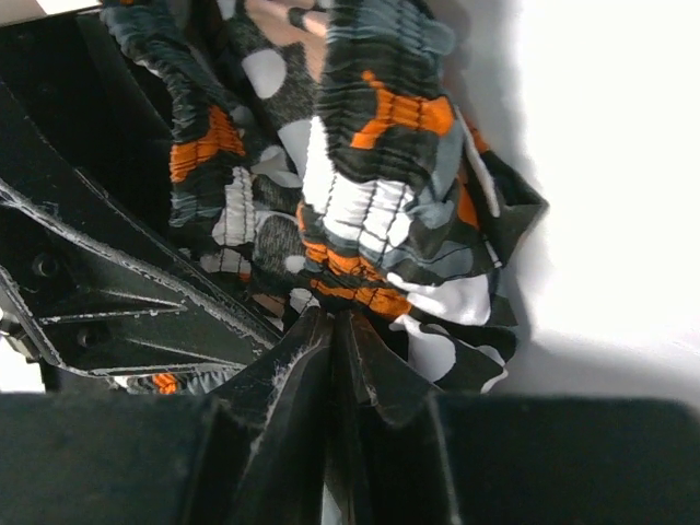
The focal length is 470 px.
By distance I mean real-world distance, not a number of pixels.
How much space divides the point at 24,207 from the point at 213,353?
6.6 centimetres

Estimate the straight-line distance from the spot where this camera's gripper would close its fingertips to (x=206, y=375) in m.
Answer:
0.046

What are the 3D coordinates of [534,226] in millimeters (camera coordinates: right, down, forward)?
(46, -9, 118)

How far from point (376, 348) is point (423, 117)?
0.175 ft

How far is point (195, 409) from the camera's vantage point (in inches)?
1.45

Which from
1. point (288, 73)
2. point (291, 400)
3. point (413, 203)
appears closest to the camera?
point (291, 400)

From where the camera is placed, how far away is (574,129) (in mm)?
105

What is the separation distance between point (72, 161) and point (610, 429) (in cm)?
15.7

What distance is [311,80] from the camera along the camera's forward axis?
0.130 m

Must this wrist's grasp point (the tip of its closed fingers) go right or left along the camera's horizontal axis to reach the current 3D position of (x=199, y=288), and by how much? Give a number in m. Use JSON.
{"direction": "left", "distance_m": 0.038}

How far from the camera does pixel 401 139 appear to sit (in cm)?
10.8

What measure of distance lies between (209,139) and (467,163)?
0.236 ft

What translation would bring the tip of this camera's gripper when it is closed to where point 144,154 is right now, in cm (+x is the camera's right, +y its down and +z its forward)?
(-6.5, -5.5, 1.1)

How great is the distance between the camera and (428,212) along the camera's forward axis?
11.0 cm

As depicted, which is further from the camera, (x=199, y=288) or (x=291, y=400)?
(x=199, y=288)

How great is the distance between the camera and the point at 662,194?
3.61 inches

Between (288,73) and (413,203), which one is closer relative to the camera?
(413,203)

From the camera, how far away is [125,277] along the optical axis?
0.141 metres

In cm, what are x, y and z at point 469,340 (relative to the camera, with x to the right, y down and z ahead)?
(3.2, 2.1, 12.6)

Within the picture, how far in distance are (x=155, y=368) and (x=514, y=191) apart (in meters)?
0.122

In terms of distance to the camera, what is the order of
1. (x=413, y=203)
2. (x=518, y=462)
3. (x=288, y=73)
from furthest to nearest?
(x=288, y=73), (x=413, y=203), (x=518, y=462)

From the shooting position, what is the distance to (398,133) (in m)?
0.108

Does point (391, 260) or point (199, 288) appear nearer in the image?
point (391, 260)

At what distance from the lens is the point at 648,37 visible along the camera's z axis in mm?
89

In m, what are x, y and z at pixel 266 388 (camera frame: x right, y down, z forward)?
(-0.014, 0.022, 0.081)

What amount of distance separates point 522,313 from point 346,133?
0.066 metres
